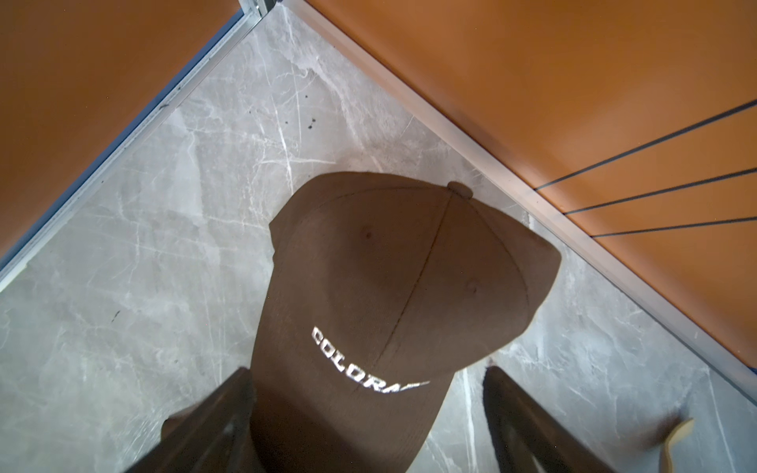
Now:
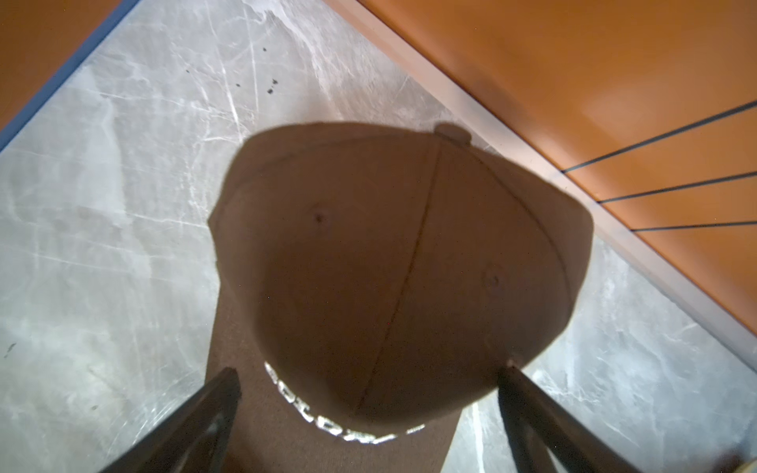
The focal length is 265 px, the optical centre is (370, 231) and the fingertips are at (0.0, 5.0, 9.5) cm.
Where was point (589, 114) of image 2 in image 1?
[547, 148]
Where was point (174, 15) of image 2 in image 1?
[240, 71]
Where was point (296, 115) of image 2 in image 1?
[329, 145]
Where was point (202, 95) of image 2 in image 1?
[260, 130]
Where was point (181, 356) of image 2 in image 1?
[241, 324]
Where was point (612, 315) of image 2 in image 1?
[573, 301]
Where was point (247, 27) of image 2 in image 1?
[294, 80]
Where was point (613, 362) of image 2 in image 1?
[574, 339]
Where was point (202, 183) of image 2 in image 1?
[259, 194]
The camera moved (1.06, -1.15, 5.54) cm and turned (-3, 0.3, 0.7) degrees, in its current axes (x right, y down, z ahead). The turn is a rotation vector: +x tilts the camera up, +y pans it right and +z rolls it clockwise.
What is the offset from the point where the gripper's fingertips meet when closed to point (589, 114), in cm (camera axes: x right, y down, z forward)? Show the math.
In image 1: (547, 148)
Lens distortion: small
Corrected for the turn = (547, 148) rotated by (3, -0.3, -0.7) degrees = (547, 131)
Shift in x = 547 - 589 = -42 px
Pixels from centre = 547 - 370 = 177 px
Depth = (focal length * move right - pixels from centre * move ahead) / shift = (265 * 1.06 - 177 * 5.54) / (-42) = (280.9 - 980.58) / (-42) = -699.68 / (-42) = 16.7 cm
Right of the camera: about 13.8 cm
Down from the camera: about -6.9 cm
Offset = (right, down, depth) - fingertips = (13.8, -6.9, 16.7) - (0.0, 5.0, 9.5) = (13.8, -11.9, 7.2) cm
Would the fingertips close on that exact spot? no
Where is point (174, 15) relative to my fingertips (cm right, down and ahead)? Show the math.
In image 1: (240, 71)
Lens distortion: small
Corrected for the turn = (240, 71) rotated by (3, -0.3, -0.7) degrees = (232, 53)
Shift in x = 232 - 174 = 58 px
Pixels from centre = 232 - 370 = -138 px
Depth = (focal length * move right - pixels from centre * move ahead) / shift = (265 * 1.06 - (-138) * 5.54) / 58 = (280.9 - (-764.52)) / 58 = 1045.42 / 58 = 18.0 cm
Right of the camera: about -13.3 cm
Down from the camera: about -13.8 cm
Offset = (right, down, depth) - fingertips = (-13.3, -13.8, 18.0) - (0.0, 5.0, 9.5) = (-13.3, -18.8, 8.5) cm
Would the fingertips close on that exact spot? no
